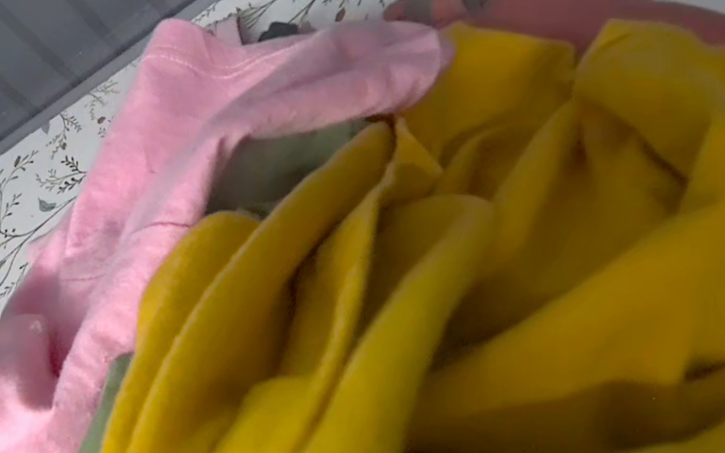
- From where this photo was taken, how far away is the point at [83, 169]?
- Looks like 505 mm.
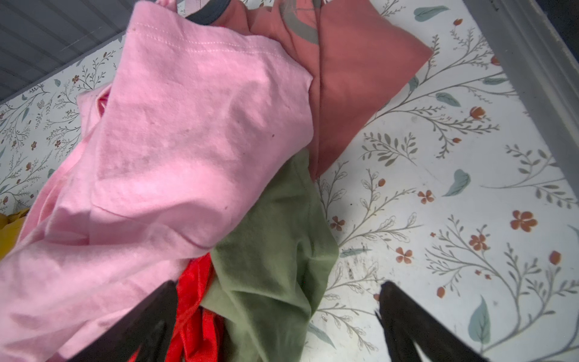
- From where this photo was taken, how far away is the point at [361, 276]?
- Looks like 192 mm.
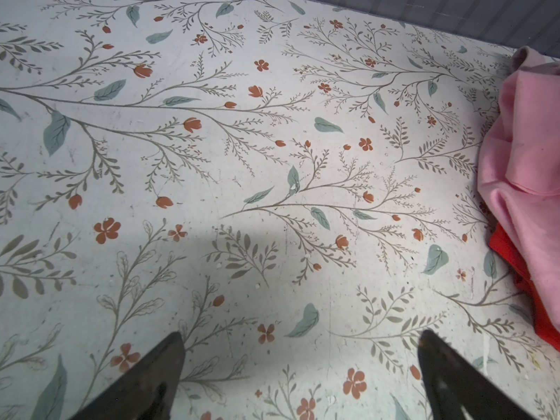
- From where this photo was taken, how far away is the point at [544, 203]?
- Looks like 197 mm.
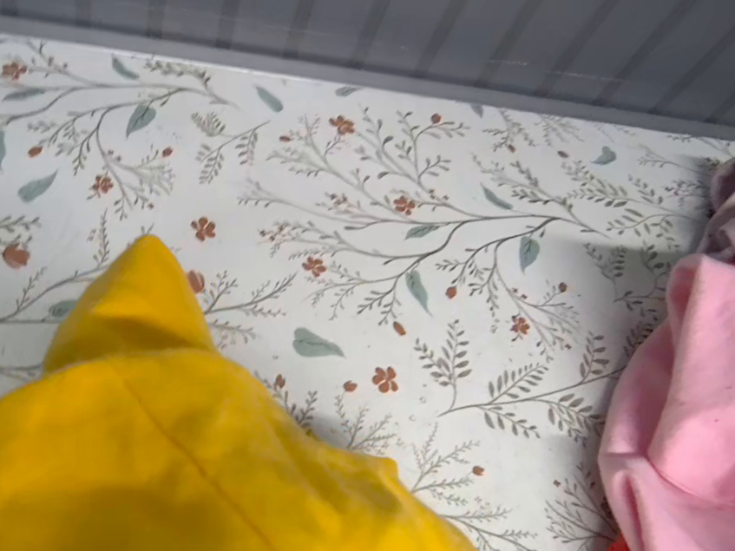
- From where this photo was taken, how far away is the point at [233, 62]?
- Looks like 467 mm.
